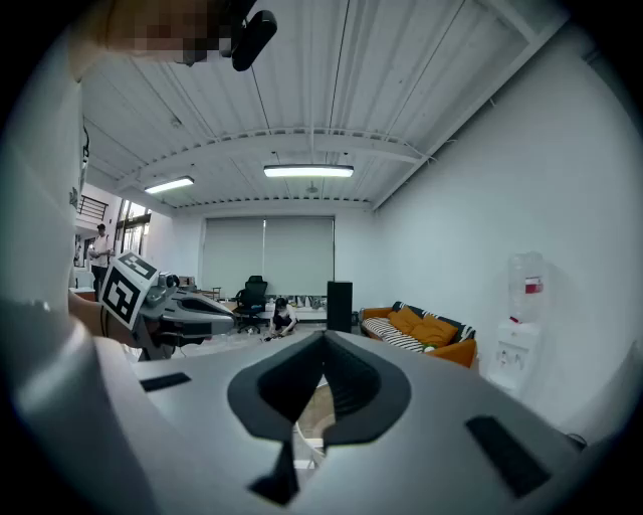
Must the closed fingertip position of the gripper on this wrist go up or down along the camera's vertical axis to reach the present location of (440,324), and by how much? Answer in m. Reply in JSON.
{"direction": "down", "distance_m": 0.739}

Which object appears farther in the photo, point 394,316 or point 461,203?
point 394,316

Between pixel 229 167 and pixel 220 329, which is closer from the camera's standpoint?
pixel 220 329

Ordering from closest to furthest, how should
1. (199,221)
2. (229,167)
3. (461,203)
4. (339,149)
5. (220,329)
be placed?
(220,329)
(461,203)
(339,149)
(229,167)
(199,221)

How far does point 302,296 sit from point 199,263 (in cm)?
305.6

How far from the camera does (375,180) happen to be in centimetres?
274.0

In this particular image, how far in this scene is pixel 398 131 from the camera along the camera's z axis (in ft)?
4.920

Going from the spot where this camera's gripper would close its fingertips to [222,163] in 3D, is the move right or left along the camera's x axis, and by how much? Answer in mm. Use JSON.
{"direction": "left", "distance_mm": 1694}

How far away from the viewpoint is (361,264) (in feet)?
12.189

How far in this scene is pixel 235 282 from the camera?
364.8cm

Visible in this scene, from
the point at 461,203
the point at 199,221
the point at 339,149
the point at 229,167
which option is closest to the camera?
the point at 461,203

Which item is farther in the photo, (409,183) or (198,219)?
(198,219)

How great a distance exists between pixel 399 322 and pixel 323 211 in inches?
116.69

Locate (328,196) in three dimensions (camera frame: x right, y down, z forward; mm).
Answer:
(106, -1487, 3577)

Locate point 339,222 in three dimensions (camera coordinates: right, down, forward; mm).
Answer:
(391, -877, 3796)

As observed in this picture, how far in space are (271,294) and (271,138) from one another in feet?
10.804

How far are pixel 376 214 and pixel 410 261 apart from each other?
1.857 metres

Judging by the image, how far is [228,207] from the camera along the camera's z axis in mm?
3644

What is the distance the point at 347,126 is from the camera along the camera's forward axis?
59.82 inches

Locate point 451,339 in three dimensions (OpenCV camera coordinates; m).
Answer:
(1.391, 0.894, 1.244)

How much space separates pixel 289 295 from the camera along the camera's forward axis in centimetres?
372.3

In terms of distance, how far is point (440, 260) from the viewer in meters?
1.718

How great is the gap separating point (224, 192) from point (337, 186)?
2628mm

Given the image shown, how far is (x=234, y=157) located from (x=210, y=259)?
2.950 meters

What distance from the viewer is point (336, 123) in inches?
58.48

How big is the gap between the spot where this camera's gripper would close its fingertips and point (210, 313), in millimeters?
188

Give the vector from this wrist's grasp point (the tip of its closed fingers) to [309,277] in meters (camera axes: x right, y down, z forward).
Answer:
(-0.340, 0.448, 3.704)
